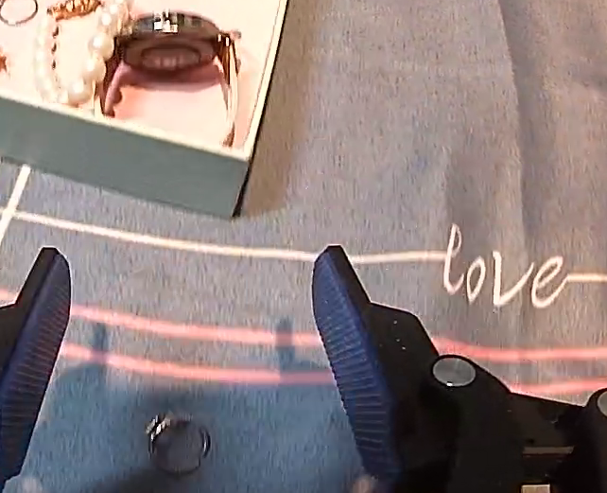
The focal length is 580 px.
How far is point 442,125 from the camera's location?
231 mm

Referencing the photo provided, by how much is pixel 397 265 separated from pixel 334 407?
0.053 meters

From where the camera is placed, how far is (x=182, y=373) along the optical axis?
18.3cm

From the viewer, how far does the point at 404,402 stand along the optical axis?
8.5 cm

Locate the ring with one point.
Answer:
[179,443]

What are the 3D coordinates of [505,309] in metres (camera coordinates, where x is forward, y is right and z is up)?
(0.212, 0.077, -0.027)

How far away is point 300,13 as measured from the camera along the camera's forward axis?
24.6cm

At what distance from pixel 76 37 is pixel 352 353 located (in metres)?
0.190

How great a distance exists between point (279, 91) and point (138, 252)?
0.287 feet

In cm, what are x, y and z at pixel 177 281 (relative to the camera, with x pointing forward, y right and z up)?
(19.5, -4.2, -1.2)

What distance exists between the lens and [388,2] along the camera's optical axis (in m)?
0.257

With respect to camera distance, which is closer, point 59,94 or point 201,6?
point 59,94

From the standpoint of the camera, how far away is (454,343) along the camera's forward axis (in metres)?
0.194

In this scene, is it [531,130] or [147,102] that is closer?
[147,102]

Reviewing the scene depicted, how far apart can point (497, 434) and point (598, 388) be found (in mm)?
160

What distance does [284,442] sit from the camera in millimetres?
177

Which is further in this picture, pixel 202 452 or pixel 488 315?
pixel 488 315

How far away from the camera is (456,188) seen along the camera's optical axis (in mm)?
218
